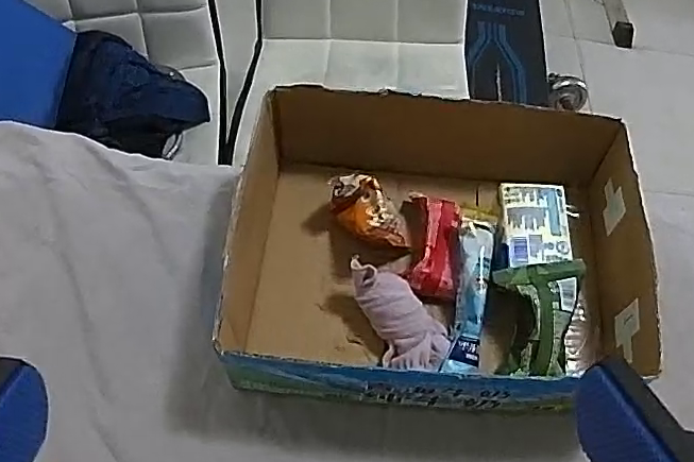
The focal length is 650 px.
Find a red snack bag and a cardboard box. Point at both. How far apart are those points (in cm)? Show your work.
Red snack bag: pixel (429, 276), depth ≈ 46.9 cm
Cardboard box: pixel (293, 329), depth ≈ 46.1 cm
Gap in the image plane ≈ 10.6 cm
Depth gap = 46.9 - 46.1 = 0.8 cm
Total distance = √(gap in the image plane² + depth gap²) = √(10.6² + 0.8²) = 10.6 cm
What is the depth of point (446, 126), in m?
0.501
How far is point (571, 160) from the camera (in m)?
0.505
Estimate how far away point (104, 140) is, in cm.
86.1
